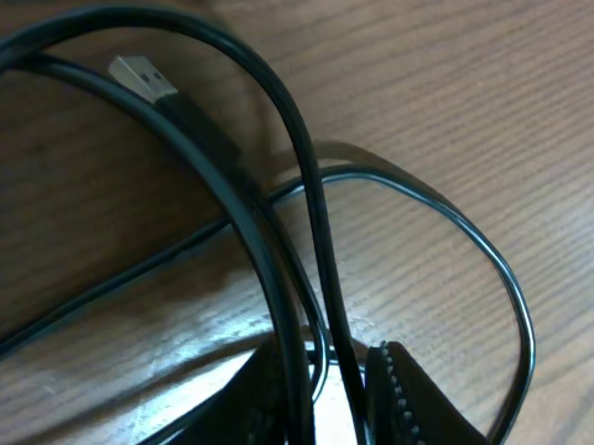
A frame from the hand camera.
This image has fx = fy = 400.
Please report the distance between the lens and the point at 130,375. Report lengths in cm.

Around 11.2 centimeters.

What's the camera's distance to the point at 204,221 (cm)?

Somewhere near 11.2 centimeters.

Depth to the point at 562,256, please. Report lengths in cm.

Its depth is about 15.4 centimeters.

Q: distance between the point at 147,80 and the point at 420,122 (cm)?

~8.0 centimeters

Of the point at 147,80 and the point at 420,122, which sits deeper in the scene?

The point at 420,122, I'd say.

In this image, is the point at 123,273 over 5 centimeters away from the camera?

yes

So how far away from us is the point at 16,298 in this picture (cm)?

It's about 10.2 centimeters away.

